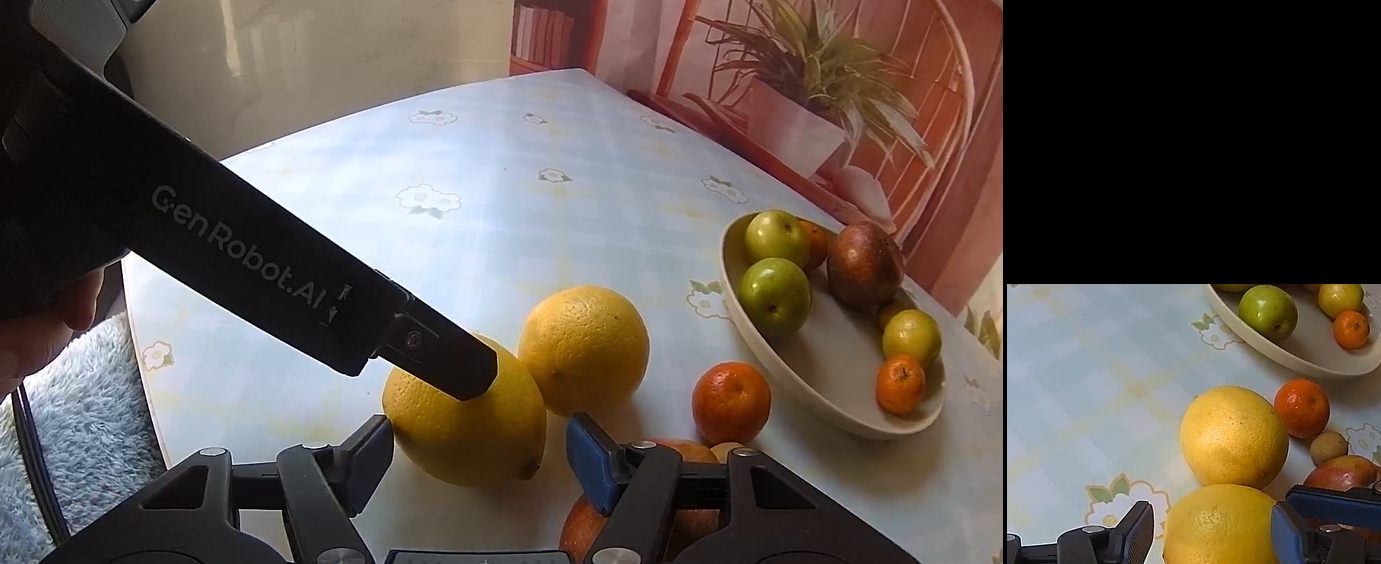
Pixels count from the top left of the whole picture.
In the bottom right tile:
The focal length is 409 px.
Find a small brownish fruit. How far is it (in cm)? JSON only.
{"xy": [1328, 446], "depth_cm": 25.9}
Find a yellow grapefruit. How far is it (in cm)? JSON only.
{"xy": [1233, 436], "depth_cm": 19.5}
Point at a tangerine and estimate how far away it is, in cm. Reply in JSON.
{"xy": [1302, 409], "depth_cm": 26.3}
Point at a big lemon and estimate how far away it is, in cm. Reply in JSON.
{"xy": [1218, 542], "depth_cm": 15.9}
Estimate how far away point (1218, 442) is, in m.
0.196
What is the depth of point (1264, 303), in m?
0.291
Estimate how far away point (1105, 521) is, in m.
0.194
